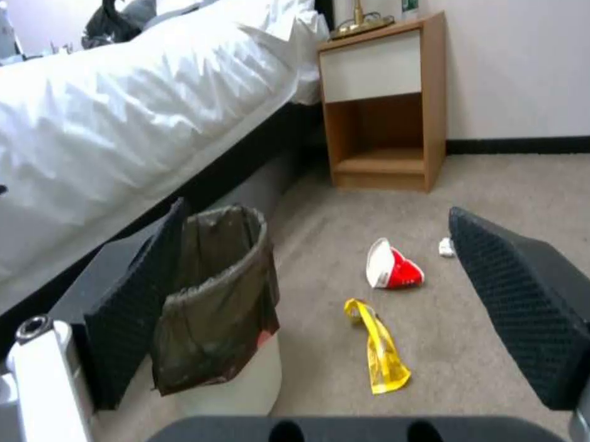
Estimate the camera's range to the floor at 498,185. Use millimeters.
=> approximately 1007 millimeters
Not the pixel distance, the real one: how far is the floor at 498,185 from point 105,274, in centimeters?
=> approximately 117.8 centimeters
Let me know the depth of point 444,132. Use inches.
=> approximately 47.8 inches
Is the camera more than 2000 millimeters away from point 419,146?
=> no
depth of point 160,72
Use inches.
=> approximately 27.7 inches
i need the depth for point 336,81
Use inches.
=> approximately 43.1 inches
